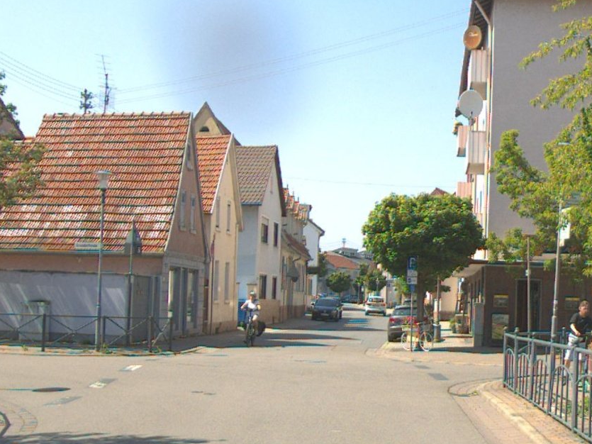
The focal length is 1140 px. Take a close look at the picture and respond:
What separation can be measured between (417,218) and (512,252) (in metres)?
3.81

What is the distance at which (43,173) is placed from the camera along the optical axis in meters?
36.0

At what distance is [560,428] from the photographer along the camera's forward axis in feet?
41.8

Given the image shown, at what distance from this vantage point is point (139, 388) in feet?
67.0

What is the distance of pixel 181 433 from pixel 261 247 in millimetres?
45460

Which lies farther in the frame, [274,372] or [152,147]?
[152,147]

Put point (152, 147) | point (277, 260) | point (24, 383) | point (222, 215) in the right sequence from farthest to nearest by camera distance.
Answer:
point (277, 260) → point (222, 215) → point (152, 147) → point (24, 383)

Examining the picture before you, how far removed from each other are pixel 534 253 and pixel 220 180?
13636mm

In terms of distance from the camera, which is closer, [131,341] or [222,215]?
[131,341]

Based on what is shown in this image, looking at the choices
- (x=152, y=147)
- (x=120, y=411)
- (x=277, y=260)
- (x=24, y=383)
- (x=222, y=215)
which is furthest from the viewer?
(x=277, y=260)

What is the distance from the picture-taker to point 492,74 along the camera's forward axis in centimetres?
4058

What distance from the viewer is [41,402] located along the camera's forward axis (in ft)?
60.0

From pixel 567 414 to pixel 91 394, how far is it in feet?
28.4

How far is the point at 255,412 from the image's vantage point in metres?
15.9

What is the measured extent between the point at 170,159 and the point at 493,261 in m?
12.2

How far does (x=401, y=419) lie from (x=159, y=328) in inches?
941

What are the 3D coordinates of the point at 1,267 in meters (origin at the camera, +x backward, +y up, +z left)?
(-40.22, -1.48, 9.85)

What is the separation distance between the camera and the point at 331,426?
45.6ft

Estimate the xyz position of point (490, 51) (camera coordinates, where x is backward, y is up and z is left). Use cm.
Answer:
(-4129, 590, -703)

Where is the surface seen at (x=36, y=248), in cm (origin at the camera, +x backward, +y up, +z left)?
(-3948, -87, 855)

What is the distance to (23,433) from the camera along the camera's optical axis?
14.4 m

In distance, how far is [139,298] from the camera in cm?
3522

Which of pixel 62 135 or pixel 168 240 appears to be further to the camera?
pixel 62 135
